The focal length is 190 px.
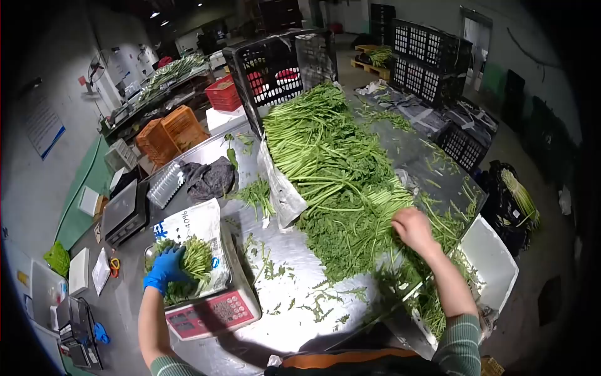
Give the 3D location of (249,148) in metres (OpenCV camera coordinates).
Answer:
(-0.214, -0.200, 0.873)

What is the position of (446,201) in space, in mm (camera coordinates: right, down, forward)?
(584, 37, 566)

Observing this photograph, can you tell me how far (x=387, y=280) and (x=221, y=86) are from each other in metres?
2.280

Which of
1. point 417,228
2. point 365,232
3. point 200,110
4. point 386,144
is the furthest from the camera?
point 200,110

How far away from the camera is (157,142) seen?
82.44 inches

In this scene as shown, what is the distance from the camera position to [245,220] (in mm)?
668

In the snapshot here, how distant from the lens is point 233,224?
67.0cm

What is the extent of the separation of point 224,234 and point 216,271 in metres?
0.142

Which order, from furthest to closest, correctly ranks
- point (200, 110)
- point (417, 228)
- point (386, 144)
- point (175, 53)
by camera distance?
point (175, 53), point (200, 110), point (386, 144), point (417, 228)

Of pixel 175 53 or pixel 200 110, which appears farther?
pixel 175 53

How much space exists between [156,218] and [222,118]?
1.504 m

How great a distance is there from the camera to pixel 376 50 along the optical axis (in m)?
2.979

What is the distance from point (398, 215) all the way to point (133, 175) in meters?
2.766

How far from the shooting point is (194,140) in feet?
8.020

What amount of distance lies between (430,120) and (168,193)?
5.301 feet

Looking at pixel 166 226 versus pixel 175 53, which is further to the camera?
pixel 175 53

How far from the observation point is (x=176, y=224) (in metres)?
0.538

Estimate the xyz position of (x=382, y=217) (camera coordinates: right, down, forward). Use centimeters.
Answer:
(26.6, 7.8, 53.6)

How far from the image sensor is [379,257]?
510 millimetres

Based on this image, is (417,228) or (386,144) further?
(386,144)

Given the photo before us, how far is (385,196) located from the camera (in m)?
0.572

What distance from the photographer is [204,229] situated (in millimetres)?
537

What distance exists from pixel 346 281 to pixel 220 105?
2232 millimetres
